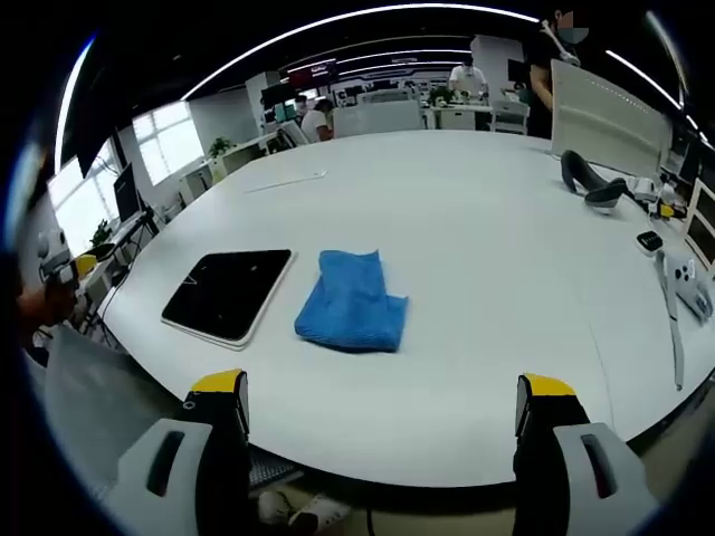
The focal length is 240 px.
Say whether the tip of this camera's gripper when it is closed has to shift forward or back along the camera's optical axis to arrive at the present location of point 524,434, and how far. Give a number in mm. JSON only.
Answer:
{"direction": "back", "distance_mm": 68}

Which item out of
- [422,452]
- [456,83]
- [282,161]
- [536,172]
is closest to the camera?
[422,452]

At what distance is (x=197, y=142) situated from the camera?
326.9 centimetres

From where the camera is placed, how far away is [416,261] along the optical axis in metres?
0.273

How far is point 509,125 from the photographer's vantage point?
2091 mm

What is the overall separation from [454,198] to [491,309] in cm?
23.1

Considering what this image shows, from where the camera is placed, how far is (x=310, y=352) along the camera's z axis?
207mm

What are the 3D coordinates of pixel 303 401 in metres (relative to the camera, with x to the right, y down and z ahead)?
(-0.057, 0.110, 0.172)

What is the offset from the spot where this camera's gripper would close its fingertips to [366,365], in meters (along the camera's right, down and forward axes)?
(-0.014, 0.025, 0.062)

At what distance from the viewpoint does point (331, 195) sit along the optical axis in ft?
1.449

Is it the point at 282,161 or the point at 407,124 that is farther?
the point at 407,124

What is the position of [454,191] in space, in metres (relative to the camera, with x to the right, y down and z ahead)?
(0.151, -0.145, 0.388)

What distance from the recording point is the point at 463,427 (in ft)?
0.451

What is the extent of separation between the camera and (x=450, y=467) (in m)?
0.116

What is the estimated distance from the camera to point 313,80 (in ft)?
7.807

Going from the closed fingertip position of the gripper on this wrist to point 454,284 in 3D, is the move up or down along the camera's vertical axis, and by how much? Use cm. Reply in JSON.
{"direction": "up", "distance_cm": 4.2}

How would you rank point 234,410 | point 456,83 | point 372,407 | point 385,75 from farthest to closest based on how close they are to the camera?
point 385,75 > point 456,83 > point 372,407 > point 234,410

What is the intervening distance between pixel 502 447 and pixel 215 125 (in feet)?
19.022

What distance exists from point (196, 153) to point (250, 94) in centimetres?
198.7

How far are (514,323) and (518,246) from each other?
12.5 centimetres

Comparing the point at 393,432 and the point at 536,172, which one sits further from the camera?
the point at 536,172

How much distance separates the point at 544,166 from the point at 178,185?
5.162m

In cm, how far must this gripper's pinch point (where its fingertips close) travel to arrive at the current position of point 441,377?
7.1

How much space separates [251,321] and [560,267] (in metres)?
0.379

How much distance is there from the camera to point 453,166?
0.483m

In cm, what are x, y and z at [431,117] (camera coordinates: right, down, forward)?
(77.0, -193.8, 242.6)
